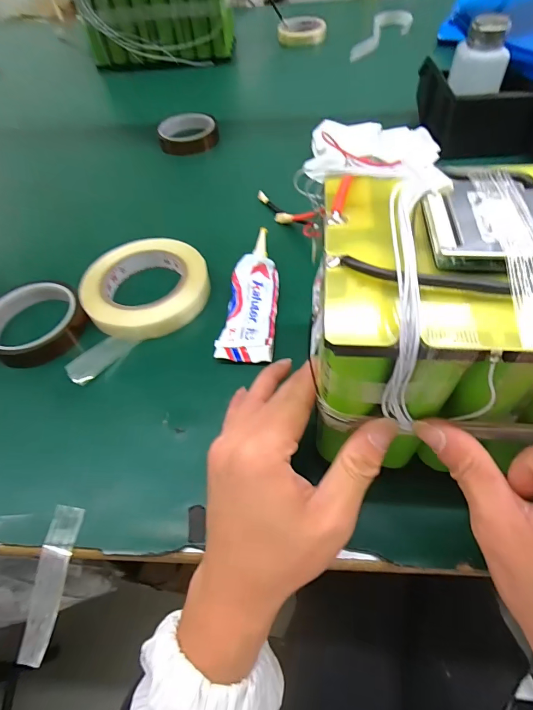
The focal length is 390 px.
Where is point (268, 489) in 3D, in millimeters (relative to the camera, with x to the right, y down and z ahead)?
(1, 65, 189)

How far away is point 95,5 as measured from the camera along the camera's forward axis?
676mm

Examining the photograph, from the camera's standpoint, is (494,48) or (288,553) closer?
(288,553)

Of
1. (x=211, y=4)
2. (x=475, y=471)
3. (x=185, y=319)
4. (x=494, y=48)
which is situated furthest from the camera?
(x=211, y=4)

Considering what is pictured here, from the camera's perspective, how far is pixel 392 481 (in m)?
0.36

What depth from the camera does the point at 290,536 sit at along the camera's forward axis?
7.39 inches

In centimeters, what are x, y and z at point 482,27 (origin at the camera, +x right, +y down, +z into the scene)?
(23.0, -34.9, 41.4)

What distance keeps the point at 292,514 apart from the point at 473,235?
156mm

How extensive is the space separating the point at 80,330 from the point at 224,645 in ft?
0.97

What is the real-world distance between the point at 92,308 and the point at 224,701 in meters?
0.30

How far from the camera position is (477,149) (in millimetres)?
478

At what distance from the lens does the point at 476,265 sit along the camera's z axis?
0.18 metres

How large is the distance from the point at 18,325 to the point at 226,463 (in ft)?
0.98

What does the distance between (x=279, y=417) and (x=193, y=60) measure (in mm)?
820

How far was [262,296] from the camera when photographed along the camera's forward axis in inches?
14.49

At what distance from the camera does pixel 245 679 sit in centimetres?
20.2

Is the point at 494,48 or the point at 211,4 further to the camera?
the point at 211,4

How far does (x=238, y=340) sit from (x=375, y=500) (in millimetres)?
196

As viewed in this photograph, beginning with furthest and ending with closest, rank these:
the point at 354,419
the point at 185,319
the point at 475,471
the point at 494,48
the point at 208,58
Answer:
the point at 208,58
the point at 494,48
the point at 185,319
the point at 354,419
the point at 475,471

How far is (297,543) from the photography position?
189 millimetres

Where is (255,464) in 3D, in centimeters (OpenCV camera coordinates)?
(-0.6, 5.5, 19.4)

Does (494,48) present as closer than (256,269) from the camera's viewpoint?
No

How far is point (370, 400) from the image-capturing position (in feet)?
0.66
